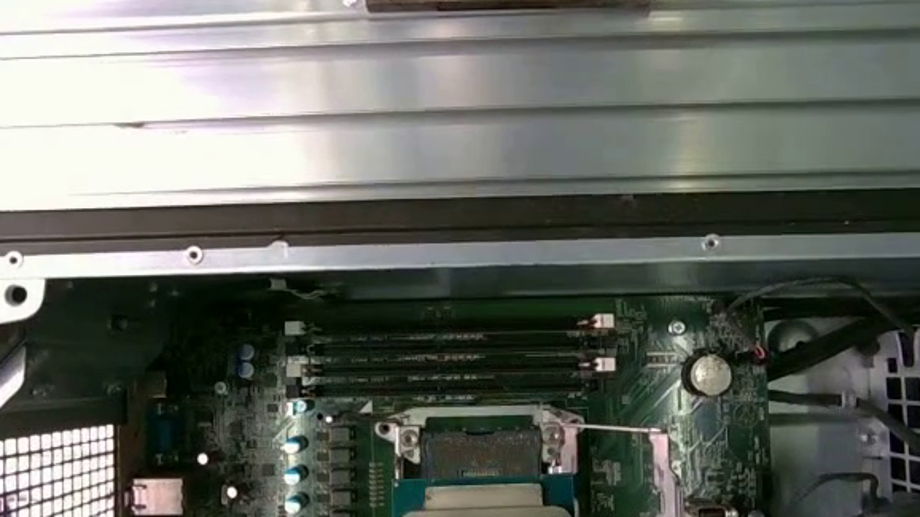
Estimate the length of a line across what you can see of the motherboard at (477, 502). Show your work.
Physical size ≈ 30.3 cm
Edge pixels: (131, 506), (769, 499)
Size in pixels = sqrt((769 - 131)^2 + (506 - 499)^2) = 638 px
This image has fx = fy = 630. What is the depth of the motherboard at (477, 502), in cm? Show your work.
Depth = focal length * physical size / size in pixels = 630 * 30.3 / 638 = 29.9 cm
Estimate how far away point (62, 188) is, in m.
0.346
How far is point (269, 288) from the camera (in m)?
0.282
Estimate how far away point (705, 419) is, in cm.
31.0
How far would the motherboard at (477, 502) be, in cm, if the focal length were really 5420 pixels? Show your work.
Depth = focal length * physical size / size in pixels = 5420 * 30.3 / 638 = 257.4 cm
